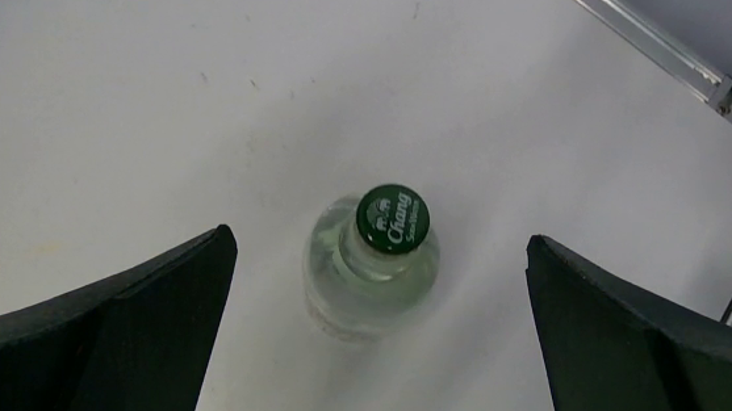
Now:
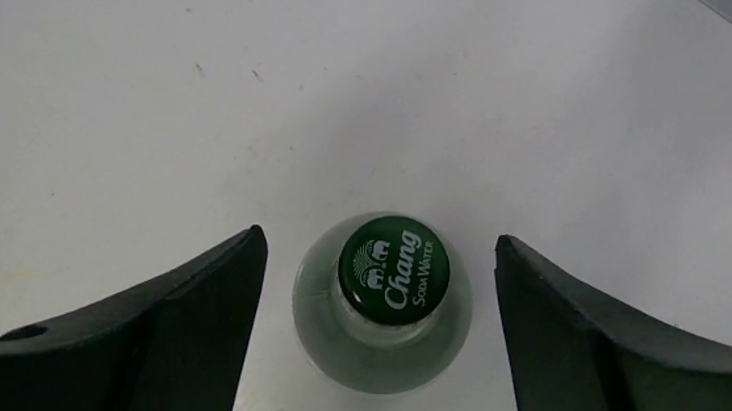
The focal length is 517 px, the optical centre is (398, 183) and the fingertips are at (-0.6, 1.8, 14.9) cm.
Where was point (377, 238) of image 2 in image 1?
[382, 197]
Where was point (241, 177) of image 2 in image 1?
[241, 171]
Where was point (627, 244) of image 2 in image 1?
[557, 230]
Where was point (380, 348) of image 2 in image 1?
[377, 281]
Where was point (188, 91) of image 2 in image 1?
[192, 96]
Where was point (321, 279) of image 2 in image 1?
[331, 236]
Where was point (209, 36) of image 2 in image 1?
[210, 48]
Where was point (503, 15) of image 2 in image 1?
[460, 37]
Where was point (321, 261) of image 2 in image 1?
[332, 225]
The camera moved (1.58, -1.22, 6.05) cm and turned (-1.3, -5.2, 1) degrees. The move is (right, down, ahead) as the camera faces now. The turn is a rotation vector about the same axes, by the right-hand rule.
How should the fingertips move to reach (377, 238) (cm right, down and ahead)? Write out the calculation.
In image 1: (382, 197)
Lens distortion: small
With the camera's turn undone = (382, 197) rotated by (1.3, 5.2, -1) degrees = (429, 185)
Shift in y = 185 − 238 = -53 px
Pixels from centre = 185 − 183 = 2 px
Depth = (focal length × move down − pixels from centre × move ahead) ÷ shift = (517 × (-1.22) − 2 × 6.05) ÷ (-53) = (-630.74 − 12.1) ÷ (-53) = -642.84 ÷ (-53) = 12.1 cm
Right of the camera = (x − centre x) × depth ÷ focal length = (377 − 398) × 12.1 ÷ 517 = -0.5 cm
Down from the camera = (y − centre y) × depth ÷ focal length = (238 − 183) × 12.1 ÷ 517 = 1.3 cm
From the fingertips = (right, down, depth) − fingertips = (-0.5, 1.3, 12.1) − (-0.6, 1.8, 14.9) = (0.1, -0.5, -2.8) cm
Between the fingers? no
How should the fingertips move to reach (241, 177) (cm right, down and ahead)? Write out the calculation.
In image 1: (241, 171)
Lens distortion: small
With the camera's turn undone = (241, 171) rotated by (1.3, 5.2, -1) degrees = (291, 162)
Shift in x = 291 − 241 = 50 px
Pixels from centre = 291 − 398 = -107 px
Depth = (focal length × move right − pixels from centre × move ahead) ÷ shift = (517 × 1.58 − (-107) × 6.05) ÷ 50 = (816.86 − (-647.35)) ÷ 50 = 1464.21 ÷ 50 = 29.3 cm
Right of the camera = (x − centre x) × depth ÷ focal length = (241 − 398) × 29.3 ÷ 517 = -8.9 cm
Down from the camera = (y − centre y) × depth ÷ focal length = (177 − 183) × 29.3 ÷ 517 = -0.3 cm
From the fingertips = (right, down, depth) − fingertips = (-8.9, -0.3, 29.3) − (-0.6, 1.8, 14.9) = (-8.3, -2.1, 14.4) cm
Between the fingers? no
